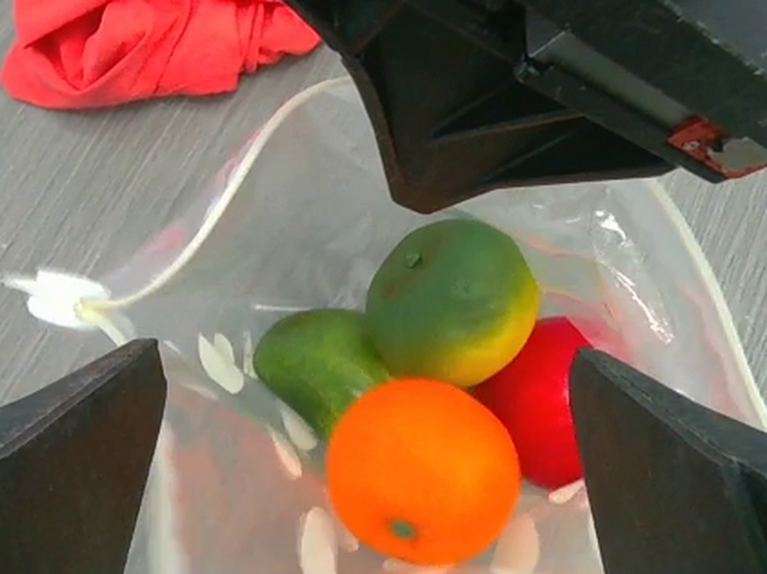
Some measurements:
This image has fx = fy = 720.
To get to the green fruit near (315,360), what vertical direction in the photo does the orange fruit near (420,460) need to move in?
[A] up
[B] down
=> [A]
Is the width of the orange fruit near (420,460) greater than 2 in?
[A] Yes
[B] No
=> [A]
